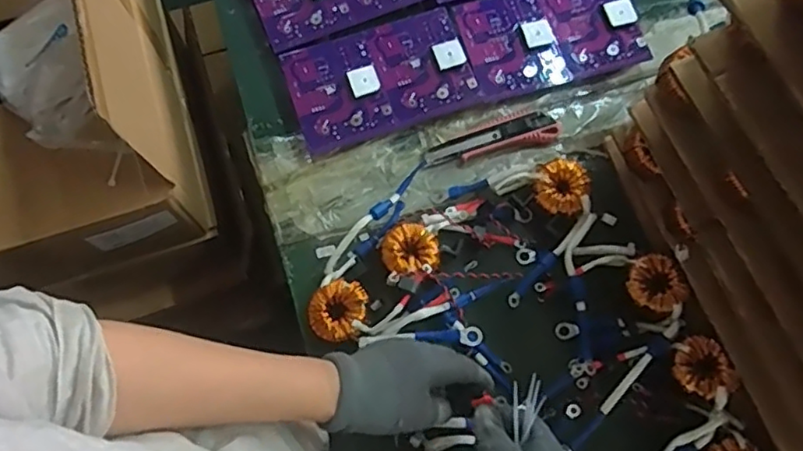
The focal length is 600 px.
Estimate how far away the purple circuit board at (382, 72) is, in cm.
66.6
